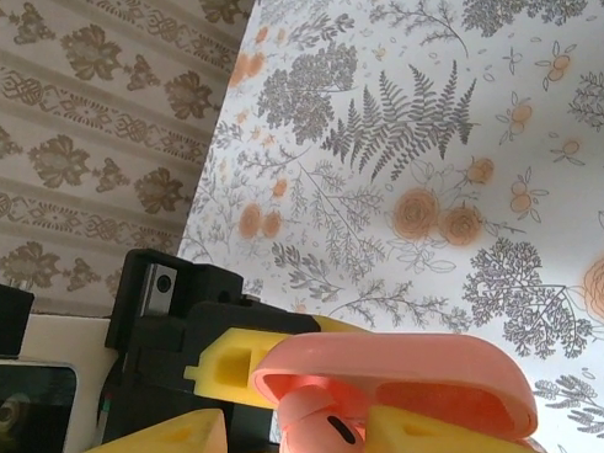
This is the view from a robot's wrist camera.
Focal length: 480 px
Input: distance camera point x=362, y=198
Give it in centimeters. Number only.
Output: 41.1
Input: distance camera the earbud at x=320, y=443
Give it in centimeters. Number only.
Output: 8.9
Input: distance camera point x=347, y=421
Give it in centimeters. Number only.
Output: 9.5
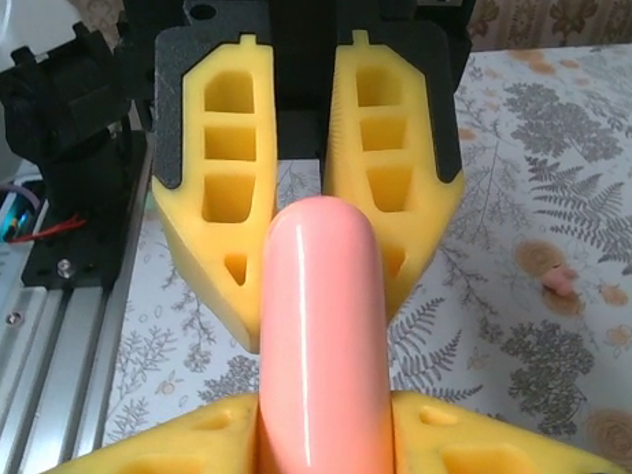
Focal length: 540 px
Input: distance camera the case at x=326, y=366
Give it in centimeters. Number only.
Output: 8.3
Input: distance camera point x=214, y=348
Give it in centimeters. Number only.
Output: 37.0
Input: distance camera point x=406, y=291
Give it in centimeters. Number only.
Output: 10.8
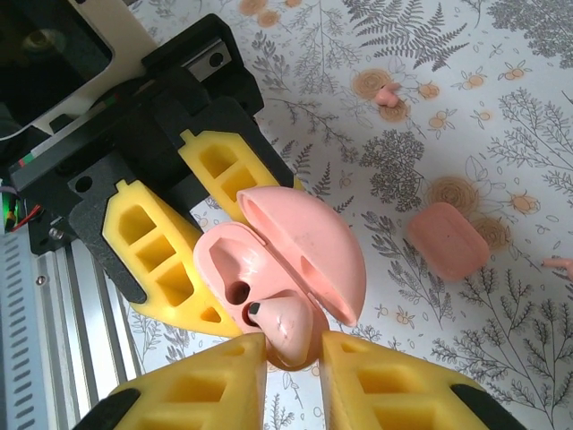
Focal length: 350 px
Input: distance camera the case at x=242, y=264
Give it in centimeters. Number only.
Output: 10.5
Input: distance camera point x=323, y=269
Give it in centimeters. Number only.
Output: 8.6
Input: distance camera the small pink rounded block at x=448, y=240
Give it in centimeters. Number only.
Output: 26.5
